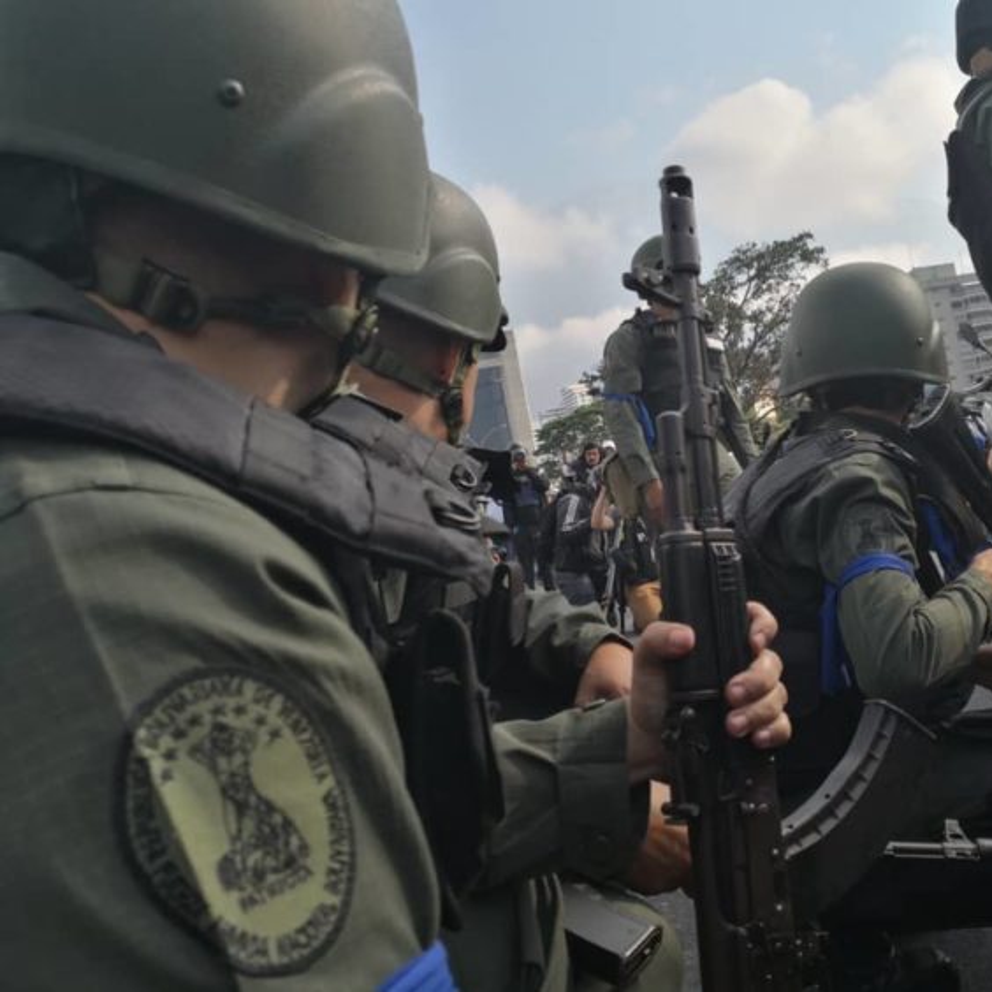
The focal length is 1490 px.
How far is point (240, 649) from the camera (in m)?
0.89
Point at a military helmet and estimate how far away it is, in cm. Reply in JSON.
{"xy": [452, 271], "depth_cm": 161.2}
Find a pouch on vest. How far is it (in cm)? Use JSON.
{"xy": [445, 748], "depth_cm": 107.6}
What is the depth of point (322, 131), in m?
1.09
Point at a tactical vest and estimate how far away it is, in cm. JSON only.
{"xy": [809, 588], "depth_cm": 177.7}
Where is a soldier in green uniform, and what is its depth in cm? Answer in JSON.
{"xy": [503, 620], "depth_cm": 143.1}
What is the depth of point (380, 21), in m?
1.14
